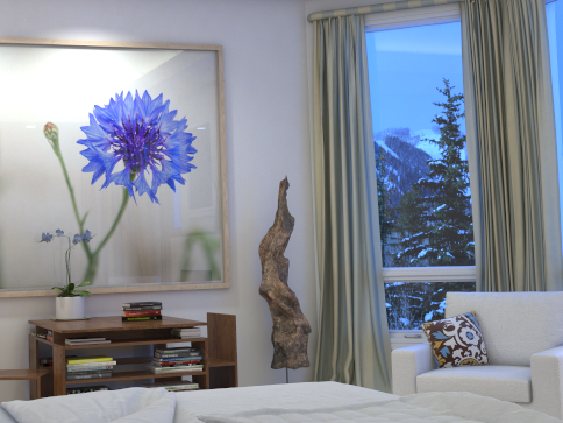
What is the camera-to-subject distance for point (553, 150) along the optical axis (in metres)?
5.72

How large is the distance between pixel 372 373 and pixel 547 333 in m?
1.35

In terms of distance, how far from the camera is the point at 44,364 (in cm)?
551

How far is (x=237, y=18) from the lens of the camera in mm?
6294

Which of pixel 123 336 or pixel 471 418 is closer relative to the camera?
pixel 471 418

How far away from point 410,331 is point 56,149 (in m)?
2.34

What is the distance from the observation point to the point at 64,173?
19.0 ft

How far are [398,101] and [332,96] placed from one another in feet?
1.32

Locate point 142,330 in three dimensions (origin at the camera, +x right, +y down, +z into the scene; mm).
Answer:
(-709, 605, 5230)

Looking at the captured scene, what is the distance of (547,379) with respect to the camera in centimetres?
471

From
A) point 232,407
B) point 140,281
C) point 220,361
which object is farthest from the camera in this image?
point 140,281

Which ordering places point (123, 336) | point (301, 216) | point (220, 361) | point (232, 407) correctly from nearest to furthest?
point (232, 407), point (123, 336), point (220, 361), point (301, 216)

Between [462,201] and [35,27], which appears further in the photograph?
[462,201]

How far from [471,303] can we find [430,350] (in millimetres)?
361

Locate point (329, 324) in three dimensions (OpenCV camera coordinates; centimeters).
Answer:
(29, 69, 635)

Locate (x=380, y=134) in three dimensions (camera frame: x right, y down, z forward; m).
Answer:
(0.60, -0.47, 6.38)

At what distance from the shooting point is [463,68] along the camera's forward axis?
20.0 ft

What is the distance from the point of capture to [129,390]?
9.75 ft

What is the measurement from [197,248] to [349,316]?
994 millimetres

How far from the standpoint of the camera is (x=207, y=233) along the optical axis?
6.13 metres

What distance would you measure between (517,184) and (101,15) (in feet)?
8.40

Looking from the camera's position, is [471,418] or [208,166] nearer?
[471,418]

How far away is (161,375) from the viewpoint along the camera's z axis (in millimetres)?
5043
